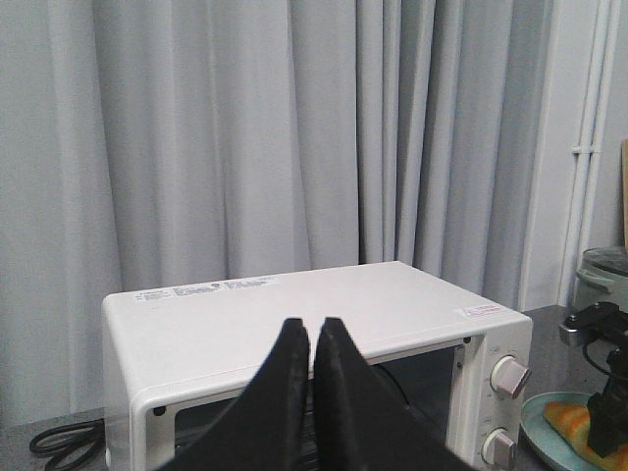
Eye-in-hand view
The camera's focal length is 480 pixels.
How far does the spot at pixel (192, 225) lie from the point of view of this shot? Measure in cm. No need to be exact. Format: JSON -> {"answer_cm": 67}
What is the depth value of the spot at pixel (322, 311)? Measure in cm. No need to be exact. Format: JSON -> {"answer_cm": 45}
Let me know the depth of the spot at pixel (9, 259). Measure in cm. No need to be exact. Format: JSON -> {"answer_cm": 59}
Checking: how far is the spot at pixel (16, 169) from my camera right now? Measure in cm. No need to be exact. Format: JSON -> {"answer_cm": 58}
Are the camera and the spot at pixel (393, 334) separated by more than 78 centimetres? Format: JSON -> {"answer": false}
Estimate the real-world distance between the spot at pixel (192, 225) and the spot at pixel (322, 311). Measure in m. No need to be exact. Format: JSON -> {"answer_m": 0.29}
